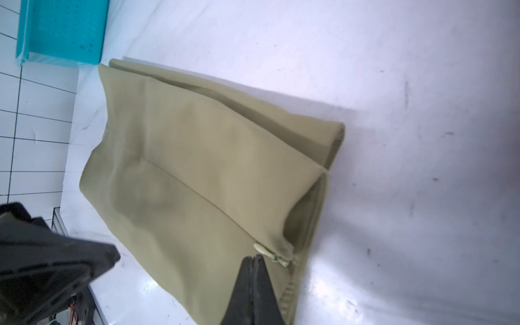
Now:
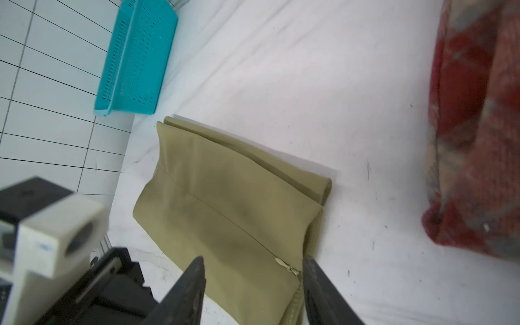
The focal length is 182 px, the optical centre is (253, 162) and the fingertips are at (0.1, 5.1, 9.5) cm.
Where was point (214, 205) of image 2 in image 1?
[174, 169]
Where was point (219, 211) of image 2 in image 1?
[181, 178]
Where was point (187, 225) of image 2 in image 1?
[141, 199]
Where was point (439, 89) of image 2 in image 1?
out of view
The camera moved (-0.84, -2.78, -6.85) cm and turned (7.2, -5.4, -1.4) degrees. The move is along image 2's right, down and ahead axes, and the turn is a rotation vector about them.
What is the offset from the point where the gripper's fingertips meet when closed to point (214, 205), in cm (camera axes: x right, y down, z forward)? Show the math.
In image 1: (174, 169)
Lens distortion: small
Corrected for the turn = (174, 169) rotated by (-7.2, 5.4, 1.4) degrees = (192, 190)
Disparity in x = 192 - 214 = -22 px
Pixels from centre = 192 - 253 = -61 px
Depth = (focal length * move right - pixels from centre * move ahead) / disparity = (182 * (-0.84) - (-61) * (-6.85)) / (-22) = (-152.88 - 417.85) / (-22) = -570.73 / (-22) = 25.9 cm
Right of the camera ≈ -5.5 cm
Down from the camera ≈ 5.7 cm
From the fingertips = (right, down, depth) - fingertips = (-5.5, 5.7, 25.9) - (0.1, 5.1, 9.5) = (-5.6, 0.6, 16.4) cm
Between the fingers? no
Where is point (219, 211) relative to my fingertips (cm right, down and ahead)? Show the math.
In image 1: (181, 178)
Lens distortion: small
Corrected for the turn = (181, 178) rotated by (-7.2, 5.4, 1.4) degrees = (198, 199)
Disparity in x = 198 - 219 = -21 px
Pixels from centre = 198 - 253 = -55 px
Depth = (focal length * move right - pixels from centre * move ahead) / disparity = (182 * (-0.84) - (-55) * (-6.85)) / (-21) = (-152.88 - 376.75) / (-21) = -529.63 / (-21) = 25.2 cm
Right of the camera ≈ -4.6 cm
Down from the camera ≈ 6.4 cm
From the fingertips = (right, down, depth) - fingertips = (-4.6, 6.4, 25.2) - (0.1, 5.1, 9.5) = (-4.7, 1.3, 15.7) cm
Between the fingers? no
